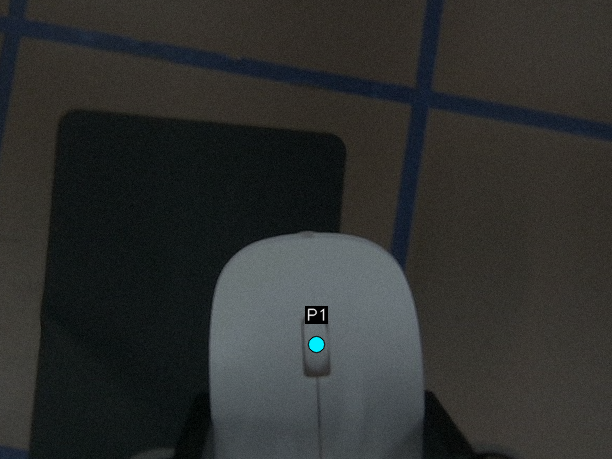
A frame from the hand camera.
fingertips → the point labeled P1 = 3.9 cm
